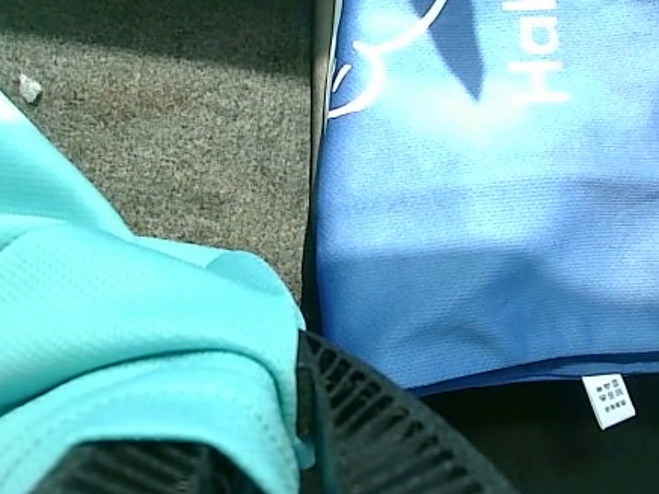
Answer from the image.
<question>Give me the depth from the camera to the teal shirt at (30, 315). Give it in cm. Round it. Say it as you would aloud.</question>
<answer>Twelve centimetres.</answer>
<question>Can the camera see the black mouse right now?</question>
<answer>No.</answer>
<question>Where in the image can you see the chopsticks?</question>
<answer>Not in frame.</answer>
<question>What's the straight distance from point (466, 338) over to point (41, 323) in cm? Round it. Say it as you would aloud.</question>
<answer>Thirteen centimetres.</answer>
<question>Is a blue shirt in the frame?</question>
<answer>Yes.</answer>
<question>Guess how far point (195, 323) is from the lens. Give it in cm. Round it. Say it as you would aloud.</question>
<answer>Twelve centimetres.</answer>
